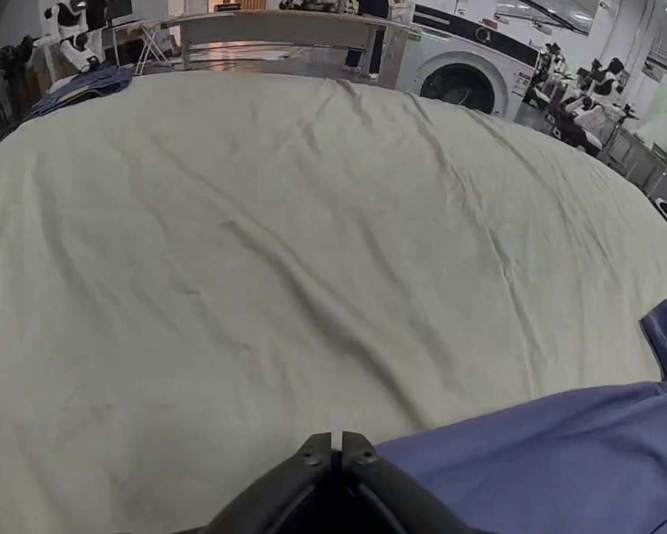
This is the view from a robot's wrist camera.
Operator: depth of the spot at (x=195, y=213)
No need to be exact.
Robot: About 10 in.
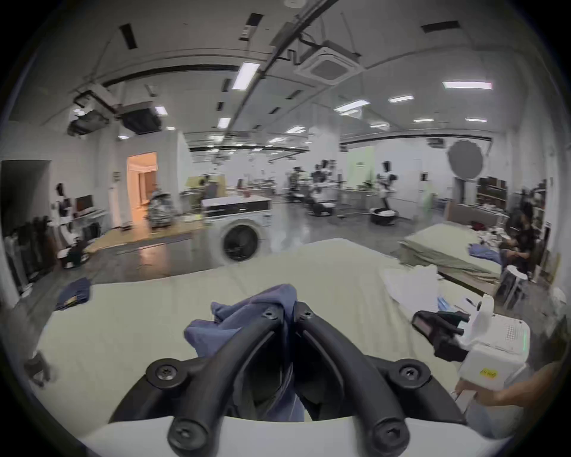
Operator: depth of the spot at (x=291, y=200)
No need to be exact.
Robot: About 287 in.
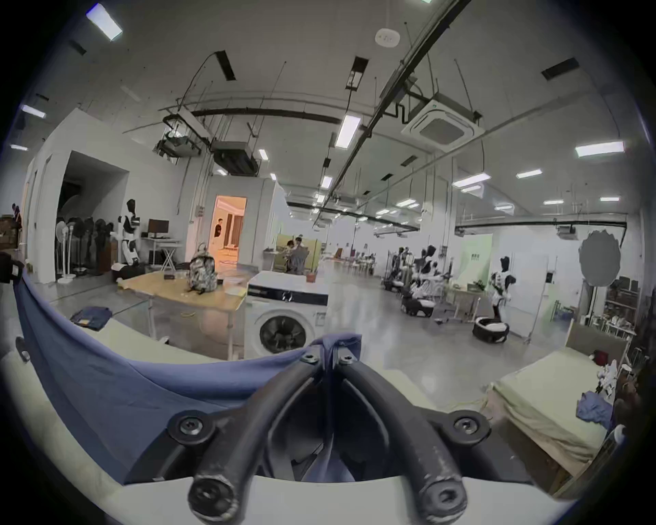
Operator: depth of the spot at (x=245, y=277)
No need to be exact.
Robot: About 195 in.
